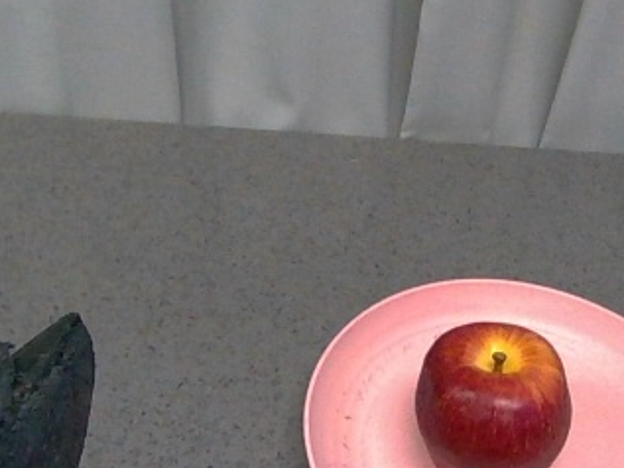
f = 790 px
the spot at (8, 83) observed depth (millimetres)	716
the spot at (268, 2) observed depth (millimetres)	648
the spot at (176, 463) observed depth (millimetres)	418
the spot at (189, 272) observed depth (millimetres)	549
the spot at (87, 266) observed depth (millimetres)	553
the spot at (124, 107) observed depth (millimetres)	717
